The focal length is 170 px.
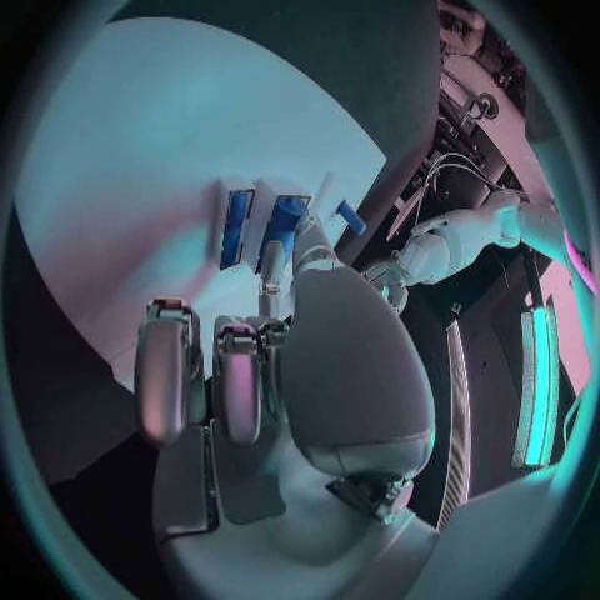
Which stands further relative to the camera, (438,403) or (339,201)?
(438,403)

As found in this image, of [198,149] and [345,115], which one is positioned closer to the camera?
[198,149]

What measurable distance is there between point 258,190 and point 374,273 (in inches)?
12.89

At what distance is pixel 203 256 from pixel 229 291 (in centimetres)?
6.3

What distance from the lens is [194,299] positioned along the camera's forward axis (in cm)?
13.9

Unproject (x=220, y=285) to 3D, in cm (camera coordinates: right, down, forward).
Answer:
(-7.5, -1.0, 15.8)

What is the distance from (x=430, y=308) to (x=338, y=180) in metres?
2.784

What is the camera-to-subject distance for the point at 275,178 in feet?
0.392

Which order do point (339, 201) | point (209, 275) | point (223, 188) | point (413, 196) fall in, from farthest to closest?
point (413, 196) → point (339, 201) → point (209, 275) → point (223, 188)

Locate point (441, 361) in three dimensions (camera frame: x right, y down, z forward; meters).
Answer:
(1.852, 0.645, 1.619)

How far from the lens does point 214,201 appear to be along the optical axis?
3.75 inches

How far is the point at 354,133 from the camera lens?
0.477 feet

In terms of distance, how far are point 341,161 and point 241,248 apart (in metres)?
0.140

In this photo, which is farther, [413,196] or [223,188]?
[413,196]

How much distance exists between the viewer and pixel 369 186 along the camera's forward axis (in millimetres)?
269

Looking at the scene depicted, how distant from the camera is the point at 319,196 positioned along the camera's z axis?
0.184 m

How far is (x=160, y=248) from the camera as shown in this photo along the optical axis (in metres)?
0.084

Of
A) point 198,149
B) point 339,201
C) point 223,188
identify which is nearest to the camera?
point 198,149

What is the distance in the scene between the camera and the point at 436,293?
2072mm

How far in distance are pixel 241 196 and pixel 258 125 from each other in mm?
38

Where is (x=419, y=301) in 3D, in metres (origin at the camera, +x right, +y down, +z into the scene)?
(1.666, 0.035, 1.932)

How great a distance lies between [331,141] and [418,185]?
1.588 meters

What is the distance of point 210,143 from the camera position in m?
0.068
